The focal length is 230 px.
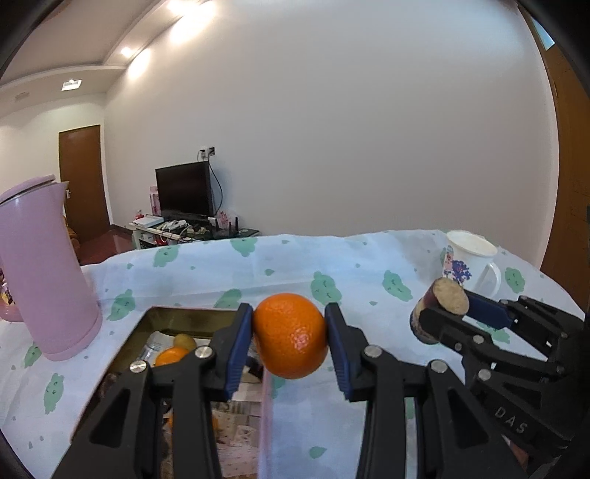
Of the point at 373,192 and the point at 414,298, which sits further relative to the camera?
the point at 373,192

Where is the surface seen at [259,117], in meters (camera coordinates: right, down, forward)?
(-0.206, -0.922, 1.334)

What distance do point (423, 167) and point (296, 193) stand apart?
803 mm

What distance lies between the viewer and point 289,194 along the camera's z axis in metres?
1.439

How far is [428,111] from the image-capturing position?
870 millimetres

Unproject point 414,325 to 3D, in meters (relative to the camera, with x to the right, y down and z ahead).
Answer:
(0.092, 0.054, 0.141)

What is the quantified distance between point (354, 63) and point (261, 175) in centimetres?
98.1

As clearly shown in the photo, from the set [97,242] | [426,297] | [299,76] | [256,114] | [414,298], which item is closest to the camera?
[426,297]

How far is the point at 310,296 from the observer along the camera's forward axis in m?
0.323

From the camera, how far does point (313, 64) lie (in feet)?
3.394

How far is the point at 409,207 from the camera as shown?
1.123 meters

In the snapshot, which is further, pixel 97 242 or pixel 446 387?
pixel 97 242

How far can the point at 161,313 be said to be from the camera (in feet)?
0.745

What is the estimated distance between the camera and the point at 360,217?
4.199 feet

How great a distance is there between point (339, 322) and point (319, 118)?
136.6cm

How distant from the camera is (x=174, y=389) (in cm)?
5.5

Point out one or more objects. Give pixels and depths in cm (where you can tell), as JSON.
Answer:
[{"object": "pink tin box", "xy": [162, 317], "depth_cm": 22.9}, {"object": "yellowish fruit", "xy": [184, 341], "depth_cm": 20.6}, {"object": "tall pink kettle", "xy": [41, 269]}]

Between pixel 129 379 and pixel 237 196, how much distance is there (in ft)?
5.530
